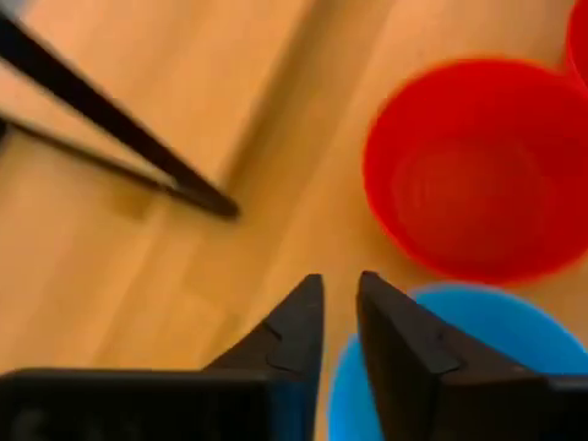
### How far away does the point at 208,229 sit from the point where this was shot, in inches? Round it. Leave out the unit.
10

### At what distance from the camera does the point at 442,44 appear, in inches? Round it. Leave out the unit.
11

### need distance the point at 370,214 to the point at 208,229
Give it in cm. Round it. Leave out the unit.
11

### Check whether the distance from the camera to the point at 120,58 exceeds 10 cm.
Yes

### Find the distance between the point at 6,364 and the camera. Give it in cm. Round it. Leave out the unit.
26

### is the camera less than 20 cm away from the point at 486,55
No

